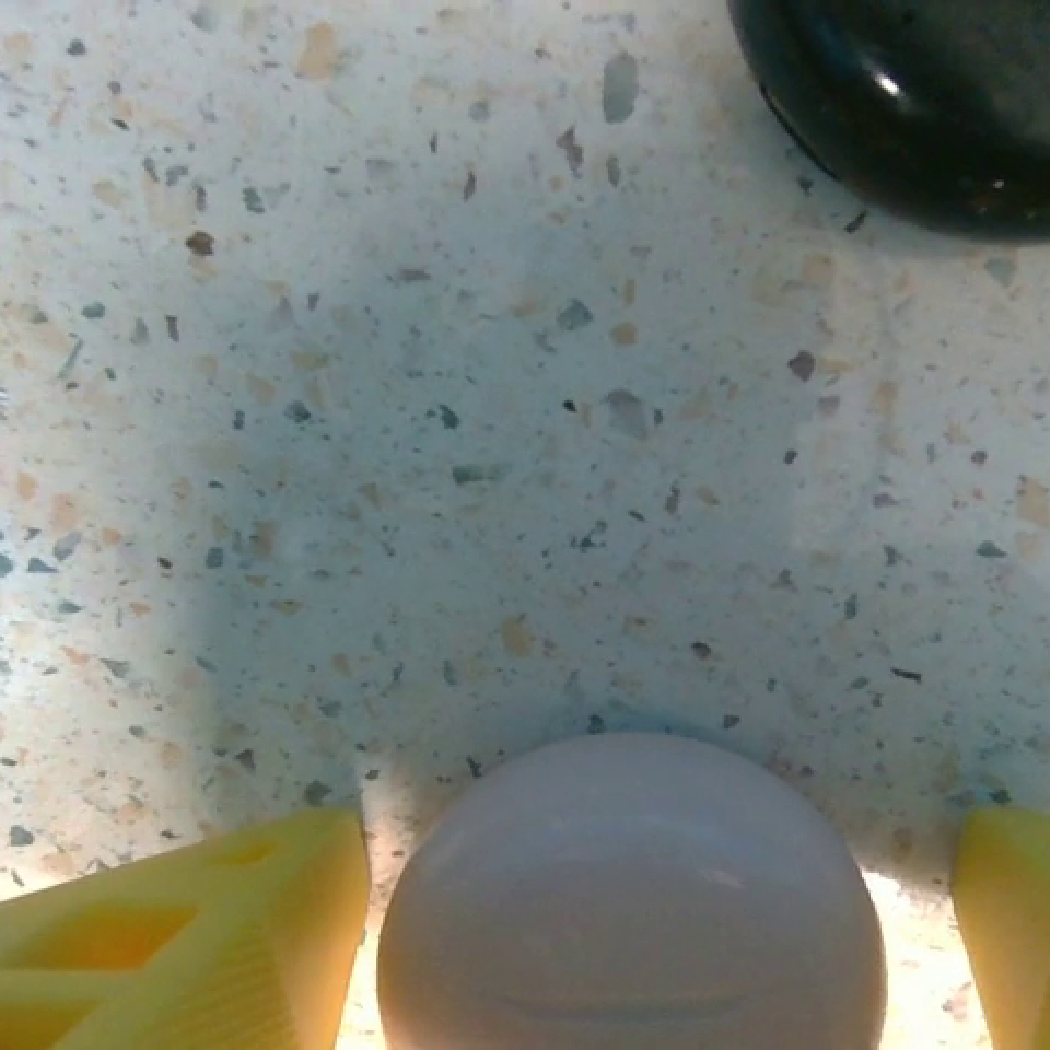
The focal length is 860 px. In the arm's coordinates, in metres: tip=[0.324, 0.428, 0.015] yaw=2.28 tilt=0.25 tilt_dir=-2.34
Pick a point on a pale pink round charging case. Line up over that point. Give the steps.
Pale pink round charging case: at (633, 887)
Where the gripper would land: (659, 851)
Gap right in the picture ≈ -0.002 m
Gap up in the picture ≈ 0.008 m (measured parallel to the ground, though from here the point appears below the landing spot)
Picture right, in the arm's axes = (cos(yaw), sin(yaw)) = (cos(2.28), sin(2.28)) = (-0.651, 0.759)
Picture up, in the arm's axes = (-sin(yaw), cos(yaw)) = (-0.759, -0.651)
Move = gap right × picture right + gap up × picture up = -0.002 × (-0.651, 0.759) + 0.008 × (-0.759, -0.651) = (-0.005, -0.007) m
Target = tip + move = (0.324, 0.428) + (-0.005, -0.007) = (0.319, 0.421) m
Length of the move = √((-0.005)² + (-0.007)²) = 0.009 m
Already lined up (within 0.02 m)? 0.009 < 0.02, so yes
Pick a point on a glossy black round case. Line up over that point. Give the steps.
Glossy black round case: at (1037, 99)
Where the gripper would land: (659, 851)
Gap right in the picture ≈ 0.027 m
Gap up in the picture ≈ 0.069 m
Picture right, in the arm's axes = (cos(yaw), sin(yaw)) = (cos(2.28), sin(2.28)) = (-0.651, 0.759)
Picture up, in the arm's axes = (-sin(yaw), cos(yaw)) = (-0.759, -0.651)
Move = gap right × picture right + gap up × picture up = 0.027 × (-0.651, 0.759) + 0.069 × (-0.759, -0.651) = (-0.070, -0.024) m
Target = tip + move = (0.324, 0.428) + (-0.070, -0.024) = (0.254, 0.404) m
Length of the move = √((-0.070)² + (-0.024)²) = 0.074 m
Already lined up (within 0.02 m)? 0.074 ≥ 0.02, so no
